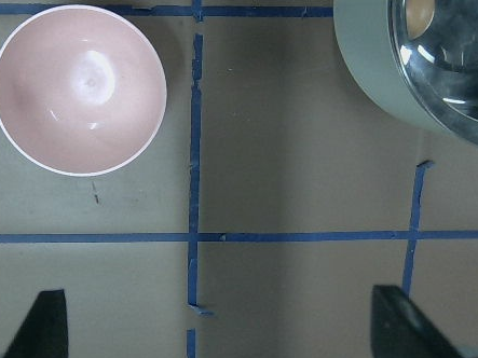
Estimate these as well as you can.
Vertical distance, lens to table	497 mm
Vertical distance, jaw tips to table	354 mm
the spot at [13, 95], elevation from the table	45 mm
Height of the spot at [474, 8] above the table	40 mm
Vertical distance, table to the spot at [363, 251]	0 mm
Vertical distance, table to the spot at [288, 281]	0 mm
